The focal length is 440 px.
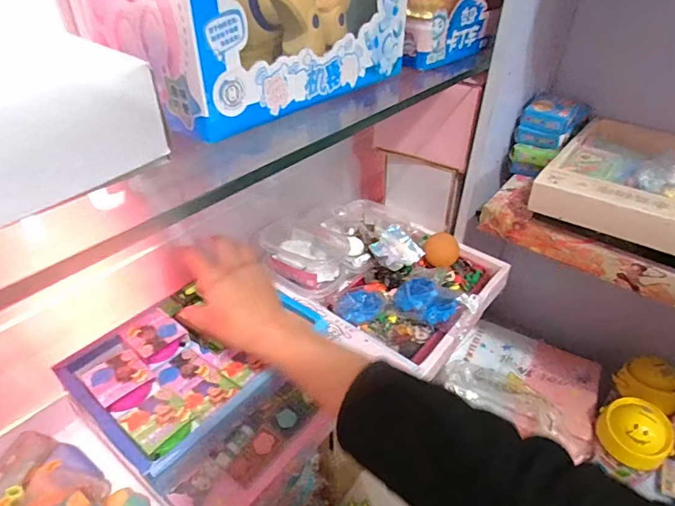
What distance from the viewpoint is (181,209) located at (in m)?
0.276

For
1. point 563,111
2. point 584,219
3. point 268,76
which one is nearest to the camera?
point 268,76

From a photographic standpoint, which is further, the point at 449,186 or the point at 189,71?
the point at 449,186

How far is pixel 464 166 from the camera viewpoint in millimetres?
629

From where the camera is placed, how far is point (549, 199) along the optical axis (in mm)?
540

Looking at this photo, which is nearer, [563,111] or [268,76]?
[268,76]

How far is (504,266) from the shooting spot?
2.089ft

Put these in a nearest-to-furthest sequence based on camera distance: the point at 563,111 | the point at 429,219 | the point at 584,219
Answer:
the point at 584,219 < the point at 563,111 < the point at 429,219

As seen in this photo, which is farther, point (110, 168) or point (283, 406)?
point (283, 406)

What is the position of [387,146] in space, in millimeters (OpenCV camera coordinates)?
(82, -168, 691)

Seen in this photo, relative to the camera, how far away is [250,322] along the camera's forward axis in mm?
401

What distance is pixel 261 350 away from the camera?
387 mm

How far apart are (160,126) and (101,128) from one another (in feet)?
0.128

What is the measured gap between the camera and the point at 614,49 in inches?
40.00

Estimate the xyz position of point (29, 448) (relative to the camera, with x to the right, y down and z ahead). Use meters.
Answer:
(-0.289, 0.184, 0.434)

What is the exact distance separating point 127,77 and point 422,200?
0.528 metres

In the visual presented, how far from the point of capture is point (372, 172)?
79.1cm

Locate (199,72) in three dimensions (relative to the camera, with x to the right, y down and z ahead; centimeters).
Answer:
(-8.8, -11.7, 29.1)

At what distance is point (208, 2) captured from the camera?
275 millimetres

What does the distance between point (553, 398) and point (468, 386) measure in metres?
0.169

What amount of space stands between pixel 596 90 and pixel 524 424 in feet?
2.955

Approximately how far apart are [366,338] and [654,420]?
0.520 meters

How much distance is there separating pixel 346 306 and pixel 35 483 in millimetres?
352
